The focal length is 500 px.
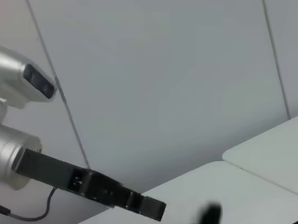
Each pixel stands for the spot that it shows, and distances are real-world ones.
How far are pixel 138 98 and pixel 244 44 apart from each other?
21.3 centimetres

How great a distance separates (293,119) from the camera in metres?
0.920

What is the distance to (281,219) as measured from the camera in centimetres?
62.9

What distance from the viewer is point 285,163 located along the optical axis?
76.7 centimetres

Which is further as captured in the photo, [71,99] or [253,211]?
[71,99]

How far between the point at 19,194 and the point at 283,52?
0.527 meters

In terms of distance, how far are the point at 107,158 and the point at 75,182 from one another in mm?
389

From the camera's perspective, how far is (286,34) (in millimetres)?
908

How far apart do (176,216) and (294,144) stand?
0.243 metres

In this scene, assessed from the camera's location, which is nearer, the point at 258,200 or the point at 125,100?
the point at 258,200

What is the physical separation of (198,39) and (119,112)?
0.186m

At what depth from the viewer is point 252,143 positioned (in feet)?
2.879

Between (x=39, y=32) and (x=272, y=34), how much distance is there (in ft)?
1.350

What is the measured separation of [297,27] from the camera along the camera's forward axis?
91.1 centimetres

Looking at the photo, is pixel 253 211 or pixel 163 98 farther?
pixel 163 98

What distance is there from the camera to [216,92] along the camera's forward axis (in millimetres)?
893

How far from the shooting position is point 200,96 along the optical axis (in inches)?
34.82

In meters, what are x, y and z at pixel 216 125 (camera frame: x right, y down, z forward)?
(0.124, 0.026, 0.909)

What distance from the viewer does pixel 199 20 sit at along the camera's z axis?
0.849m

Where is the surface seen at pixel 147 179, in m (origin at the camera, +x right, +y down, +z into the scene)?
(-0.003, 0.119, 0.892)

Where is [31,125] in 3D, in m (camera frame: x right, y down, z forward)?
(-0.188, 0.022, 0.811)
